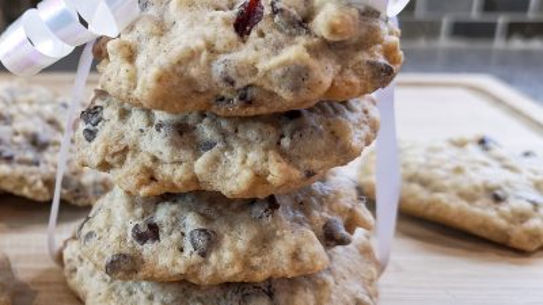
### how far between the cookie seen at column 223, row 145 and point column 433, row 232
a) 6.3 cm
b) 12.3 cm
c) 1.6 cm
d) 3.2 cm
b

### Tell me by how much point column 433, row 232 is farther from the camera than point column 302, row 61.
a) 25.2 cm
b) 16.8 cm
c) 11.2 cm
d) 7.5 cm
c

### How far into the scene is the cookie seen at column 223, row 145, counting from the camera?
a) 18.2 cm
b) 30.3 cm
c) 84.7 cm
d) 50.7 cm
b

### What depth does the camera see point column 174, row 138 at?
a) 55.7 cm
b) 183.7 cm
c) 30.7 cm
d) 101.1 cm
c

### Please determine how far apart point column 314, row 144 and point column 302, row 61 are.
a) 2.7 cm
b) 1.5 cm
a

